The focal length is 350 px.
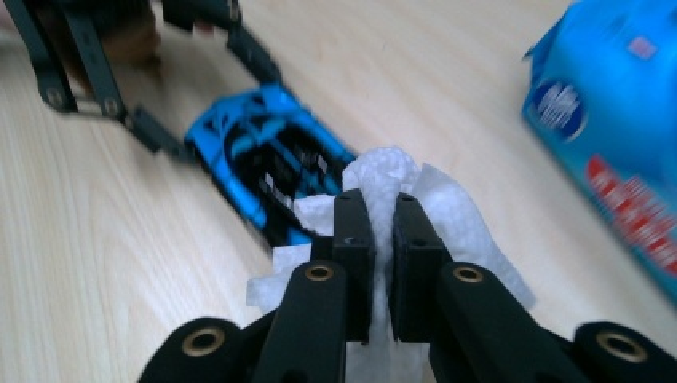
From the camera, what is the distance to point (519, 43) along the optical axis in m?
0.25

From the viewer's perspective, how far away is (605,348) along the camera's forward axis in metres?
0.05

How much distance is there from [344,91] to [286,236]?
117 mm

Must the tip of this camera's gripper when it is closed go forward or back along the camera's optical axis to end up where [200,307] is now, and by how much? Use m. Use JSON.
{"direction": "forward", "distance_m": 0.050}

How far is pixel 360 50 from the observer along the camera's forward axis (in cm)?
25.6

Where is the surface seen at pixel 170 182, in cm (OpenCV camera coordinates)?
(-9.8, -0.5, 20.1)

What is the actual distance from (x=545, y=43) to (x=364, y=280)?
0.607ft

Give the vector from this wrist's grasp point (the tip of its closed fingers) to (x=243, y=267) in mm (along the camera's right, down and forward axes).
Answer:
(-56, 31, 59)

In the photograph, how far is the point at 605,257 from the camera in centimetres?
16.4

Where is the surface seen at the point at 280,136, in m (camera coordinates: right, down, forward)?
(-0.031, -0.029, 0.186)

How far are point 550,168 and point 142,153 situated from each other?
24.0 centimetres

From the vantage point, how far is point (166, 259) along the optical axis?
176mm

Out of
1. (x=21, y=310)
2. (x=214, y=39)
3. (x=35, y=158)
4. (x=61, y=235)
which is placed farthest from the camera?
(x=214, y=39)

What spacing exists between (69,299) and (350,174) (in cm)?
15.5

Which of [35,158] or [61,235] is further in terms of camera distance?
[35,158]

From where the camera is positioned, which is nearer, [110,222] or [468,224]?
[468,224]

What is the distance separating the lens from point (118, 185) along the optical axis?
0.660ft

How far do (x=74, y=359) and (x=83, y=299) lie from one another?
0.03 m

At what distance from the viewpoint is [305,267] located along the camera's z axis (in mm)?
71

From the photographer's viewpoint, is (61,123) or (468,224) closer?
(468,224)

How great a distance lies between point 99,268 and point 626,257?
258 mm

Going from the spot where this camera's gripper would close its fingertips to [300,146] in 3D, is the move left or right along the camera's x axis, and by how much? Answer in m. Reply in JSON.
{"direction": "left", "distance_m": 0.028}

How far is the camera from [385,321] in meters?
0.08

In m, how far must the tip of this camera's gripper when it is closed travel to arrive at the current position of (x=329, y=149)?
0.08

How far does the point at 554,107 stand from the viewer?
0.18m

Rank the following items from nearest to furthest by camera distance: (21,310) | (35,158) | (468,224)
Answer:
(468,224), (21,310), (35,158)

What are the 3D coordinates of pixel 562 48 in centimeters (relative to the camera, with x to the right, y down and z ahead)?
(11.1, -7.1, 17.0)
